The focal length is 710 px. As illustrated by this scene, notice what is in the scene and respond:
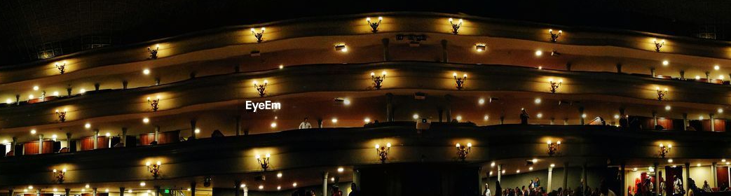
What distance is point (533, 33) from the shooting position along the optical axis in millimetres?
35117

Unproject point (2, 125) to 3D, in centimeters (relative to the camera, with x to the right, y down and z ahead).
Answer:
(-2055, 157, 4052)

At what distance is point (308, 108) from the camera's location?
34555 mm

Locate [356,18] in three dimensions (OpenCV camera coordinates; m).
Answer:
(-0.43, -3.73, 33.45)

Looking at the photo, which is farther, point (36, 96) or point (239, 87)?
point (36, 96)

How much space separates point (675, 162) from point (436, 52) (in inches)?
544

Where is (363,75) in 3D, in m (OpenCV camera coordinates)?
(-0.09, -1.02, 31.89)

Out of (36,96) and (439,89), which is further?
(36,96)

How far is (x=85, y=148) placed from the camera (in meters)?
41.2

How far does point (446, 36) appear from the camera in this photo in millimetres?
33656

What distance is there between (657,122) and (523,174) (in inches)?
317

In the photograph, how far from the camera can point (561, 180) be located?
38.7 m

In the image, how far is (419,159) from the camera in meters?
29.8

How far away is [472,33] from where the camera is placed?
1332 inches

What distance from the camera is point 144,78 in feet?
131

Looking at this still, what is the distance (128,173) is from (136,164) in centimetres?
66

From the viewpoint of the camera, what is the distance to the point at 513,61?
37982 millimetres

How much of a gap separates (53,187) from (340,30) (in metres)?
18.4

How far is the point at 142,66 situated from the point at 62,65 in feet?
17.2

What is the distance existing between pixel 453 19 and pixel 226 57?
39.0ft

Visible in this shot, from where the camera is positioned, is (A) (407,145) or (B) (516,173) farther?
(B) (516,173)
